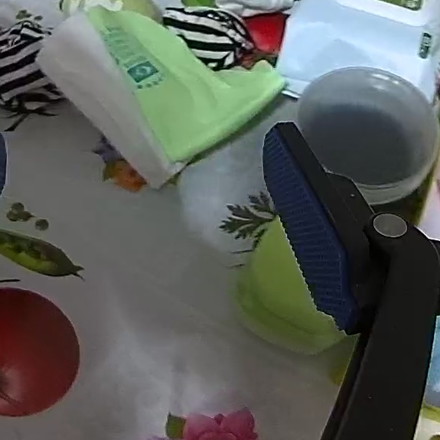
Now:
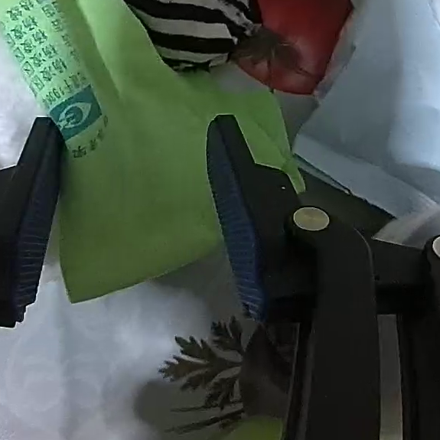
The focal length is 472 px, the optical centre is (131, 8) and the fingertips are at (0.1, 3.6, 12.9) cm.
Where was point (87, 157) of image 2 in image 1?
[153, 87]
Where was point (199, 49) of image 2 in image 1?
[213, 49]
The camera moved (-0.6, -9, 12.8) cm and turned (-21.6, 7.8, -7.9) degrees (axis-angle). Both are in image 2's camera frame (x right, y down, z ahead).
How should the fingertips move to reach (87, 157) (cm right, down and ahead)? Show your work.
Match in image 1: (153, 87)
Lens distortion: small
With the camera's turn undone = (153, 87) rotated by (21.6, -7.8, 7.9) degrees = (89, -95)
Parallax in y = -95 - 157 = -252 px
Pixels from centre = -95 - 8 = -103 px
Depth = (focal length * move down - pixels from centre * move ahead) / parallax = (472 * (-9) - (-103) * 12.8) / (-252) = (-4248 - (-1318.4)) / (-252) = -2929.6 / (-252) = 11.6 cm
Right of the camera = (x - centre x) * depth / focal length = (87 - 131) * 11.6 / 472 = -1.1 cm
Down from the camera = (y - centre y) * depth / focal length = (157 - 8) * 11.6 / 472 = 3.7 cm
Offset = (right, down, depth) - fingertips = (-1.1, 3.7, 11.6) - (0.1, 3.6, 12.9) = (-1.2, 0.1, -1.3) cm
Would the fingertips close on that exact spot? yes
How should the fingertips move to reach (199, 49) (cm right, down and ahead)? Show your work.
Match in image 1: (213, 49)
Lens distortion: small
With the camera's turn undone = (213, 49) rotated by (21.6, -7.8, 7.9) degrees = (155, -125)
Parallax in y = -125 - 49 = -174 px
Pixels from centre = -125 - 8 = -133 px
Depth = (focal length * move down - pixels from centre * move ahead) / parallax = (472 * (-9) - (-133) * 12.8) / (-174) = (-4248 - (-1702.4)) / (-174) = -2545.6 / (-174) = 14.6 cm
Right of the camera = (x - centre x) * depth / focal length = (199 - 131) * 14.6 / 472 = 2.1 cm
Down from the camera = (y - centre y) * depth / focal length = (49 - 8) * 14.6 / 472 = 1.3 cm
Offset = (right, down, depth) - fingertips = (2.1, 1.3, 14.6) - (0.1, 3.6, 12.9) = (2.0, -2.3, 1.7) cm
Would the fingertips close on that exact spot? no
